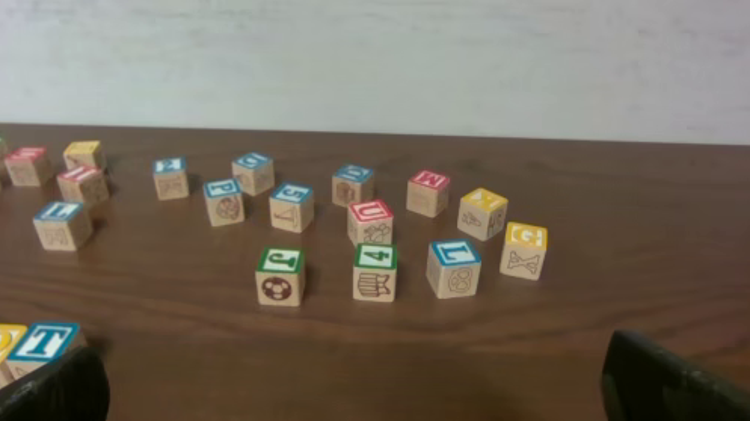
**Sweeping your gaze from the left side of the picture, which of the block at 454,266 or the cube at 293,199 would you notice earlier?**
The cube

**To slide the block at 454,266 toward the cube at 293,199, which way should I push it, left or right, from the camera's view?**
Left

